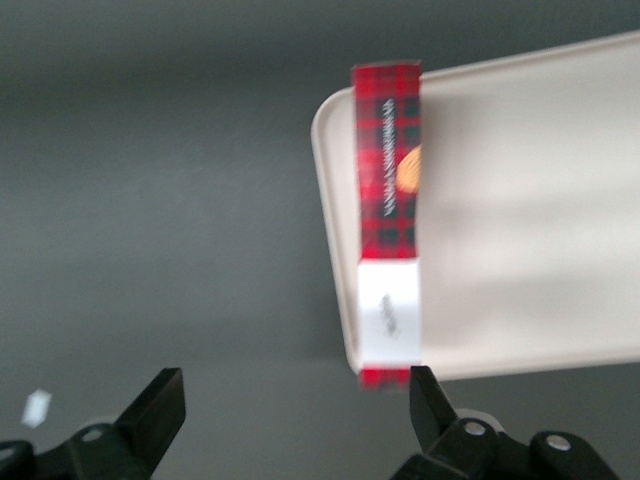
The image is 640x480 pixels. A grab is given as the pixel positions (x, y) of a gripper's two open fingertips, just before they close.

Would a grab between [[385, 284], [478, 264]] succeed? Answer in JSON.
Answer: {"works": false, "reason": "finger_hits_object"}

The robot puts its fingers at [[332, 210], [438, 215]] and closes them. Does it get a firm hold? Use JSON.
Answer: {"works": true}

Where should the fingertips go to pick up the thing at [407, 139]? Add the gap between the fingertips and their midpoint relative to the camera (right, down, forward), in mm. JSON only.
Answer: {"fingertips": [[346, 233], [426, 231]], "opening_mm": 60, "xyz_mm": [48, -10, 292]}

